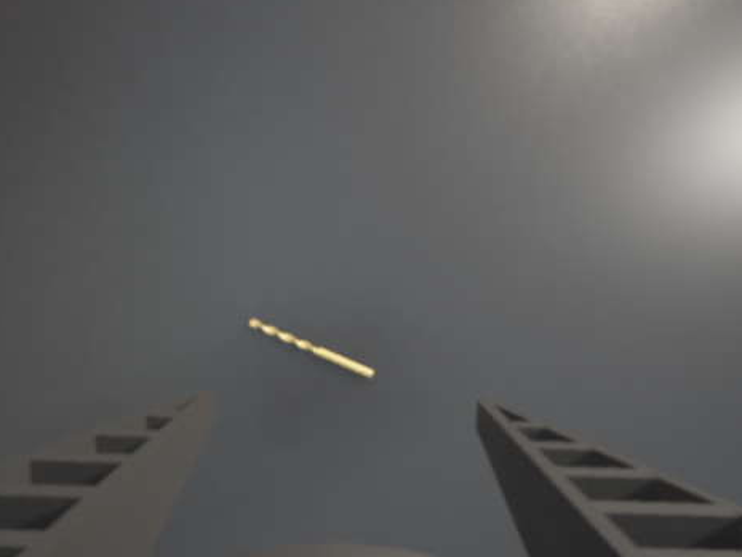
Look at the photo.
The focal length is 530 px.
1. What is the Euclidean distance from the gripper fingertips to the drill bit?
Approximately 4.2 inches
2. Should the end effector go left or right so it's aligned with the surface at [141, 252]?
Left
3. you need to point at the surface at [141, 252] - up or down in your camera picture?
Up
